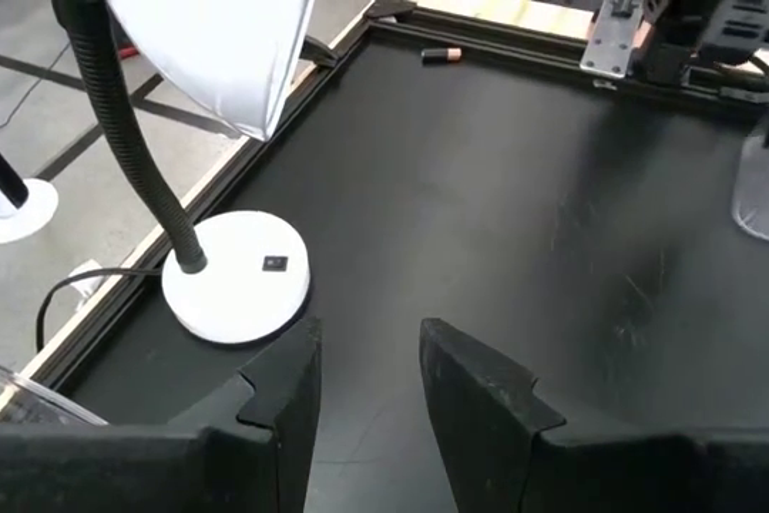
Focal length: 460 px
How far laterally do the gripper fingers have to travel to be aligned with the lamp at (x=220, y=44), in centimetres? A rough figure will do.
5 cm to the left

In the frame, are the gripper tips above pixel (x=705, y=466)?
yes

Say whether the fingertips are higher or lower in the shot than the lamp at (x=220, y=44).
lower

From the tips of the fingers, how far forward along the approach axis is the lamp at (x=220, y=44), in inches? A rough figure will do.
3 in

